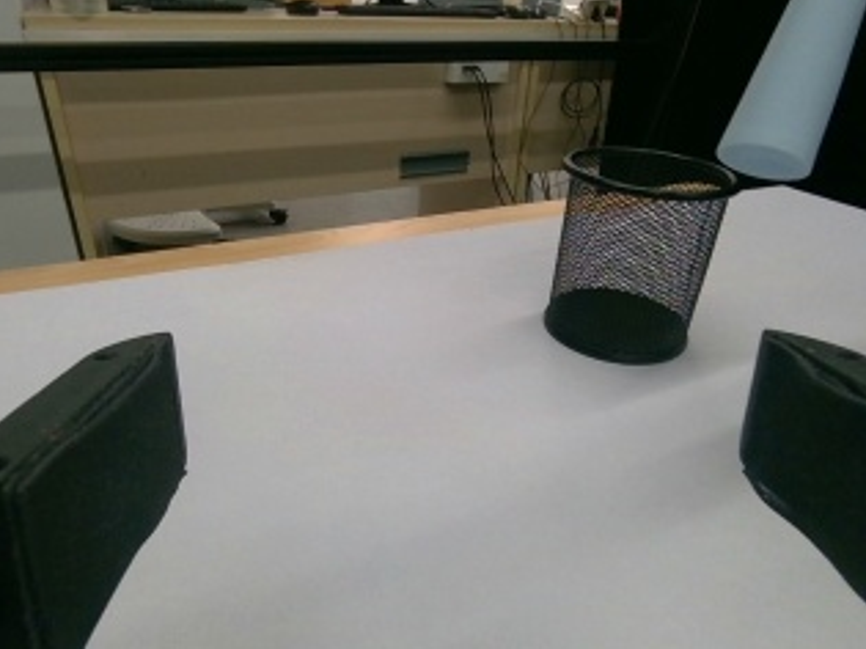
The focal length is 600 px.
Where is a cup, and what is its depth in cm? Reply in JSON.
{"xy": [650, 196], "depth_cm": 27.9}
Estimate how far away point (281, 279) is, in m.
0.410
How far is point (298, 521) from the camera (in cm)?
22.3
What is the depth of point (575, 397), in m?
0.296
